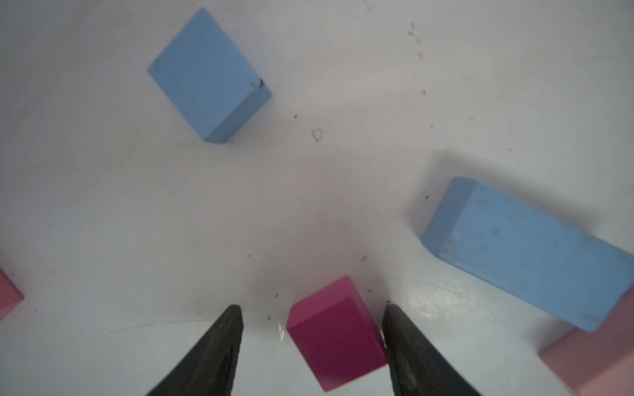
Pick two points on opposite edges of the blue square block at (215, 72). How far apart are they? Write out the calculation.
Real size ≈ 2.9 cm
Opposite edges: (175, 106), (240, 53)
Size in pixels = √((240 - 175)² + (106 - 53)²) = 84 px
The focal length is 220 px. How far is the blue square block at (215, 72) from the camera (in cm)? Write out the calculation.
Depth = focal length × real size / size in pixels = 220 × 2.9 / 84 = 7.6 cm
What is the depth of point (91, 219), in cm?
10.2
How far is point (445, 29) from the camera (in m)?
0.077
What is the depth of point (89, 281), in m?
0.107
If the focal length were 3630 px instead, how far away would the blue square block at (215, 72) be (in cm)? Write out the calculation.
Depth = focal length × real size / size in pixels = 3630 × 2.9 / 84 = 125.3 cm
